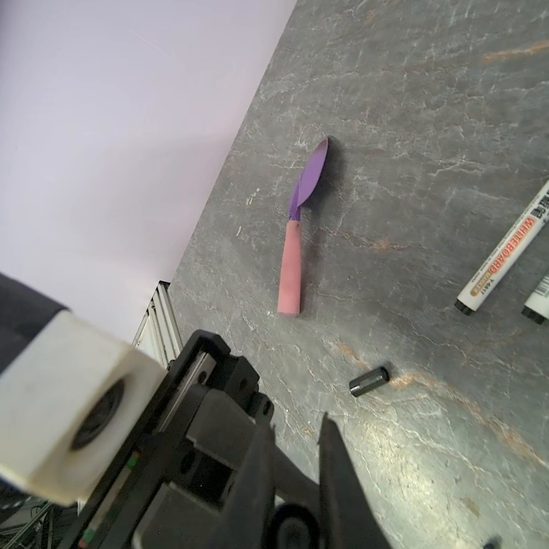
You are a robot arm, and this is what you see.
- the loose pen cap located at 370,378 distance from viewpoint: 10 in
- the loose pen cap located at 370,378 left/right of gripper: right
- finger-to-pink handle located at 294,239 gap: 11 in
